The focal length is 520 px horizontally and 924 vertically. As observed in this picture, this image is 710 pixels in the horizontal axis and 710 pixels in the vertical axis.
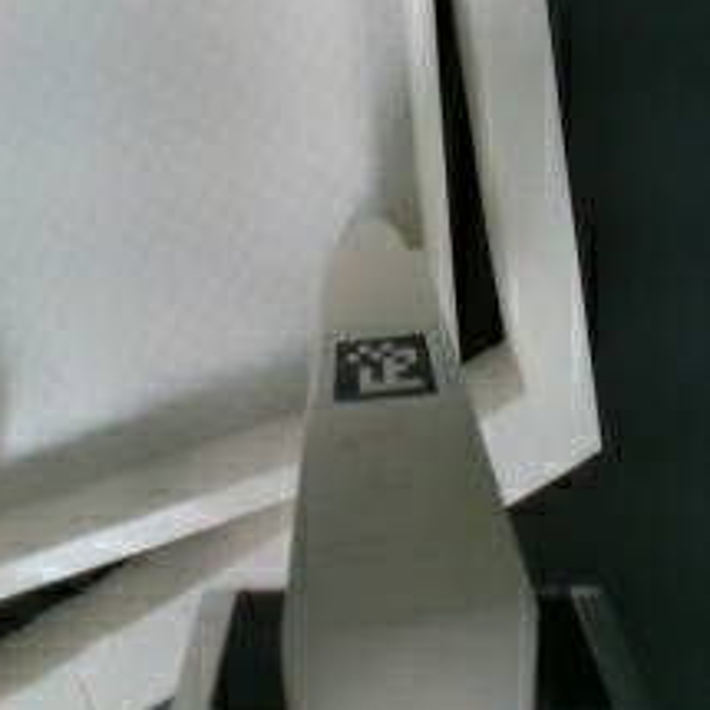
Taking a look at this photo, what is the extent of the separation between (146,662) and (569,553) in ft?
0.527

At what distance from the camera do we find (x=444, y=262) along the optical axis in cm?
17.2

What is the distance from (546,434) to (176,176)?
133mm

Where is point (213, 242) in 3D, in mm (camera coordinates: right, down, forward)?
(-50, -22, 184)

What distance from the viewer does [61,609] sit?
20.1 cm

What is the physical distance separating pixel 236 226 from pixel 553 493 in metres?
0.132

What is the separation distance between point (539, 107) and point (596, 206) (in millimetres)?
46

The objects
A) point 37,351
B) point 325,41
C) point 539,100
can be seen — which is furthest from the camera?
point 37,351

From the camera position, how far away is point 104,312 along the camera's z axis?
0.622ft

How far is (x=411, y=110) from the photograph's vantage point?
174 millimetres

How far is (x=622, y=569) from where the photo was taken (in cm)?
20.7

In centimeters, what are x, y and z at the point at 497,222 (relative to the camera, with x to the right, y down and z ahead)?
(4.3, -2.2, 15.6)

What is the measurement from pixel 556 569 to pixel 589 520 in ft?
0.056

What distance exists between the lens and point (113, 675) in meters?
0.189

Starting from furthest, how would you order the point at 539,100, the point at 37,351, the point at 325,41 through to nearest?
1. the point at 37,351
2. the point at 325,41
3. the point at 539,100

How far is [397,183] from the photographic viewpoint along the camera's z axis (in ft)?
0.587

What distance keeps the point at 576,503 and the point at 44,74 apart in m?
0.208

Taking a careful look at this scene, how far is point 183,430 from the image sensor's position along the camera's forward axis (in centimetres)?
19.7

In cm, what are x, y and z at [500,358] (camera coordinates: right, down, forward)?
(4.8, 0.1, 17.2)

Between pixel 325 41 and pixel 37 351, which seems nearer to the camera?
pixel 325 41

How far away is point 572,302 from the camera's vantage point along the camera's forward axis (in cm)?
15.9

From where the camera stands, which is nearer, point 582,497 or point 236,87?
point 236,87

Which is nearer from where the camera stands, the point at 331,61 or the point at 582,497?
the point at 331,61
